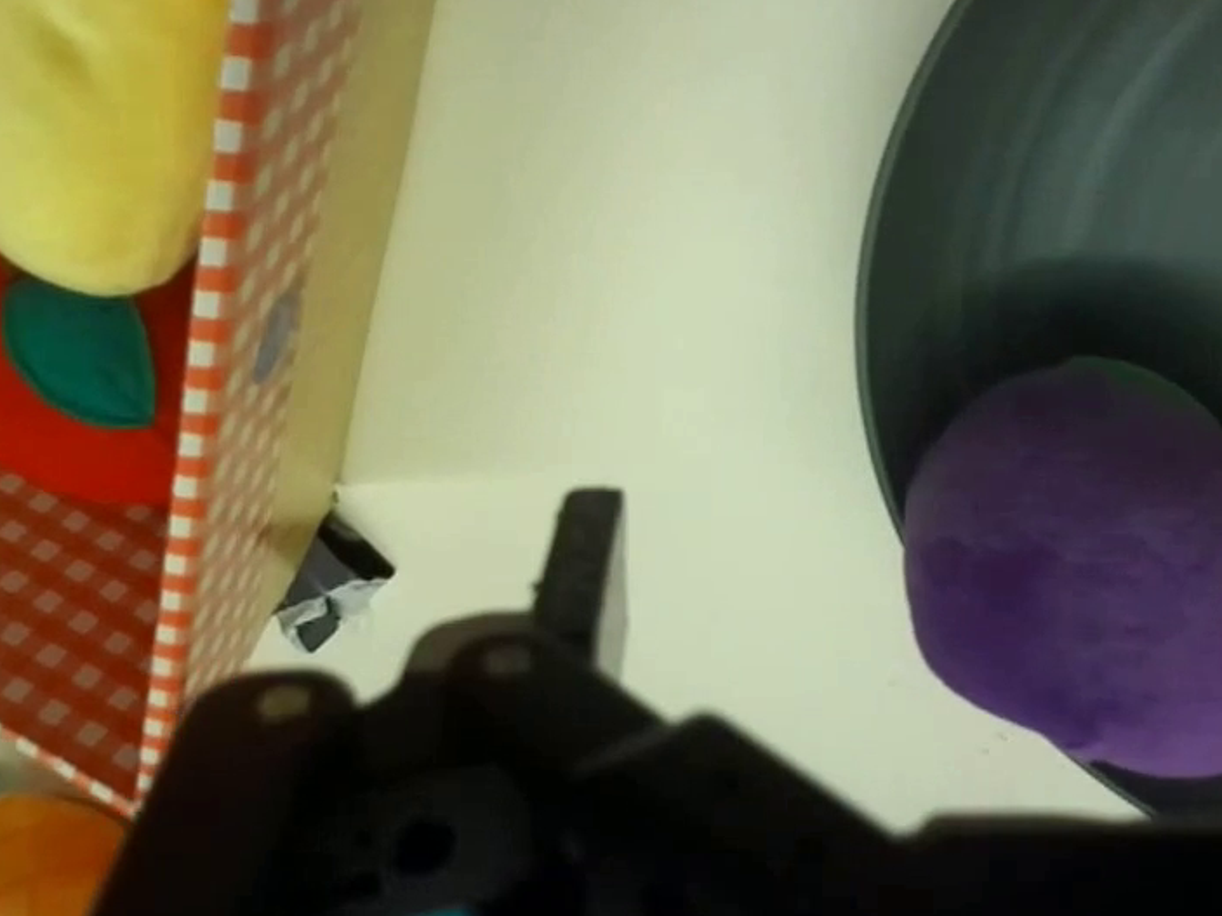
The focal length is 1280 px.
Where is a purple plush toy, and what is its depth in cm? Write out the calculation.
Location: (1108, 529)
Endpoints: (1098, 361), (1125, 766)
Span in pixels = sqrt((1125 - 1098)^2 + (766 - 361)^2) = 406 px
Physical span: about 7.3 cm
Depth = focal length * physical span / span in pixels = 1280 * 7.3 / 406 = 23.0 cm
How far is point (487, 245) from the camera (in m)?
0.306
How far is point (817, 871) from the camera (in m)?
0.083
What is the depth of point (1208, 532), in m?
0.214
